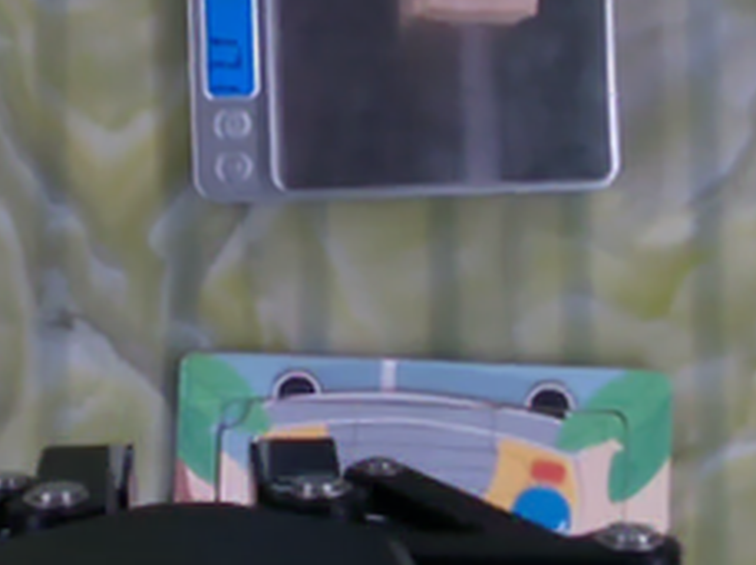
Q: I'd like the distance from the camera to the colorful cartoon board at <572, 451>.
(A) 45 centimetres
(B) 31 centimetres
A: (A)
